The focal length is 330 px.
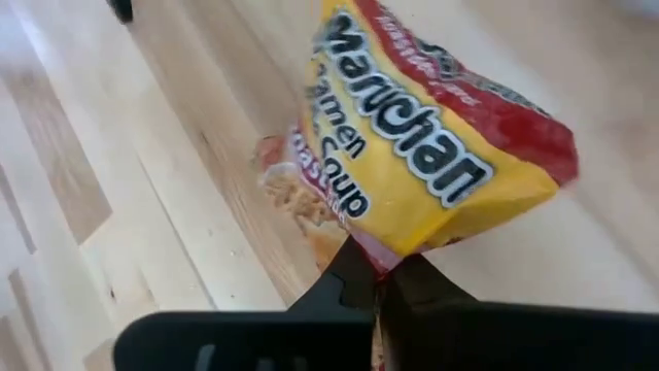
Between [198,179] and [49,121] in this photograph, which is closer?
[198,179]

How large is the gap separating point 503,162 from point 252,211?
158 mm

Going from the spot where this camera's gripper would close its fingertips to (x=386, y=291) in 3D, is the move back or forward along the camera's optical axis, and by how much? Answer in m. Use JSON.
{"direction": "back", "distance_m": 0.033}

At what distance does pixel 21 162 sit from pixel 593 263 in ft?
1.400

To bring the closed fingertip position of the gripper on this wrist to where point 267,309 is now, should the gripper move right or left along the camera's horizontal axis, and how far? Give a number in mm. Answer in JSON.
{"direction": "left", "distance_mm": 51}

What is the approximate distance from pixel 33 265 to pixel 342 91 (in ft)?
1.097

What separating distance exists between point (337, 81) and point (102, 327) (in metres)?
0.268

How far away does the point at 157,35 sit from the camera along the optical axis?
24.3 centimetres

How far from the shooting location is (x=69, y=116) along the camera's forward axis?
0.274 m

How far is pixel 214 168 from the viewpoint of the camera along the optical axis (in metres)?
0.217

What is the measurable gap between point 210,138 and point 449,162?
0.180m

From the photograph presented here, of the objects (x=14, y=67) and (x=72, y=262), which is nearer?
(x=72, y=262)

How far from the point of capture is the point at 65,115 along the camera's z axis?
27.6 centimetres

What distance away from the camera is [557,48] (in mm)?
151

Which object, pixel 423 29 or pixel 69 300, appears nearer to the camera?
pixel 423 29

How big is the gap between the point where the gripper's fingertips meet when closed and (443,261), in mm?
72

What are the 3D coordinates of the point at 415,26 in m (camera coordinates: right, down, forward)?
(0.043, -0.085, 0.174)

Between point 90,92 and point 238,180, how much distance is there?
165 millimetres

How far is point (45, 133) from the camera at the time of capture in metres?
0.284

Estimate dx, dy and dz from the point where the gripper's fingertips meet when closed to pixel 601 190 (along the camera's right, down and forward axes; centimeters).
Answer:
(10.5, -1.7, 3.3)

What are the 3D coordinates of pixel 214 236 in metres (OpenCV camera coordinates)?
(-0.077, 0.032, 0.215)

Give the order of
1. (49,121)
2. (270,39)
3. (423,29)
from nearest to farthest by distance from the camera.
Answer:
(423,29)
(270,39)
(49,121)

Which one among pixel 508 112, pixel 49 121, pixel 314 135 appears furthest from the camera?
pixel 49 121

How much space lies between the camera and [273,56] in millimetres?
205

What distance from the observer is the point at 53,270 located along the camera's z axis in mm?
273

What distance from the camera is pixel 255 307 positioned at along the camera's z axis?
201 millimetres

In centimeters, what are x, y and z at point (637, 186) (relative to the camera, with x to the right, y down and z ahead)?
(12.7, -0.1, 13.8)
